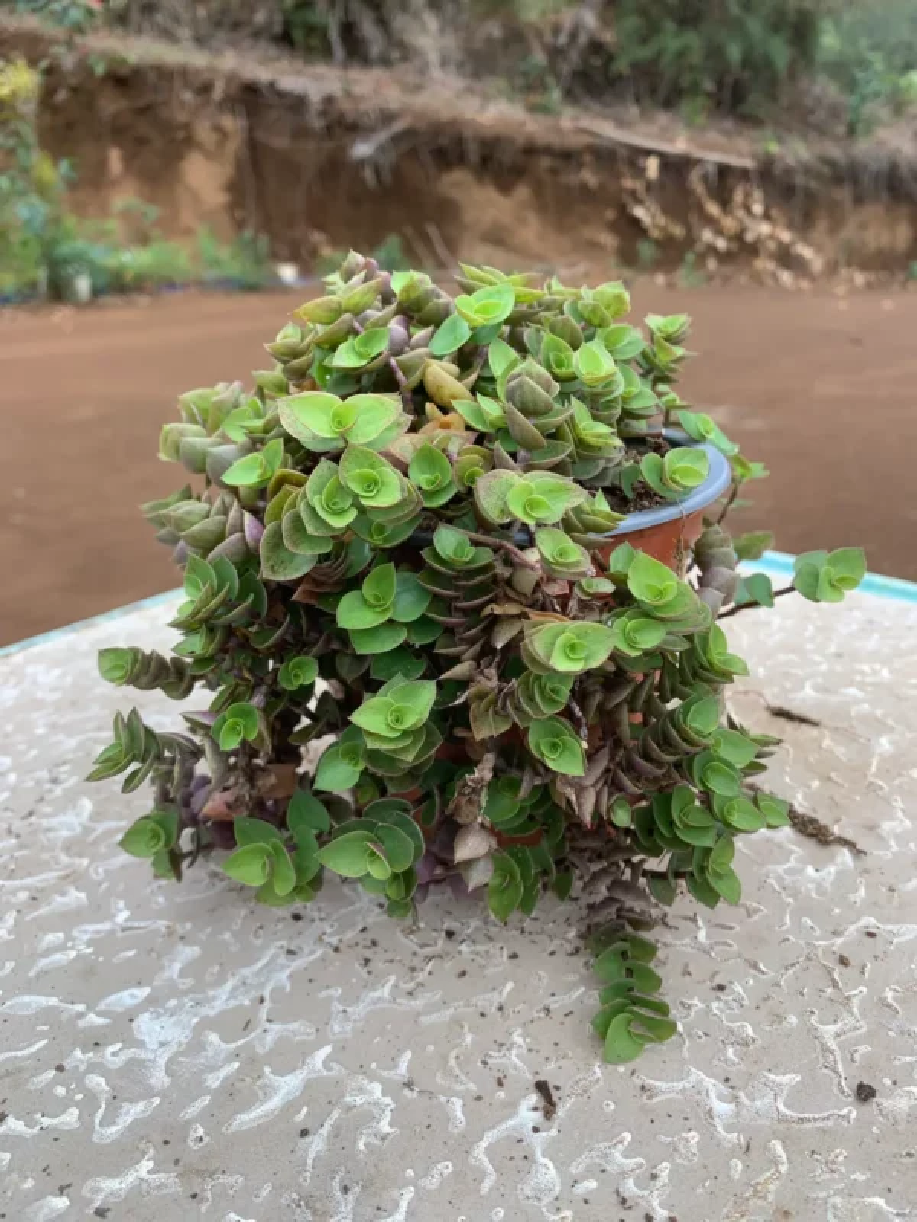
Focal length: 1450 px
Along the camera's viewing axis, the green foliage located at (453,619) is 50 cm out.
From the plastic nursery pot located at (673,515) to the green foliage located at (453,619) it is 10 cm.
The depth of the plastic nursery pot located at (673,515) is 54 cm.
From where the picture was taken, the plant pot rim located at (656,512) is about 53 cm away.
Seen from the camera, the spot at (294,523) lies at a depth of 48 cm.
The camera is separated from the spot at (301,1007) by 53 cm.
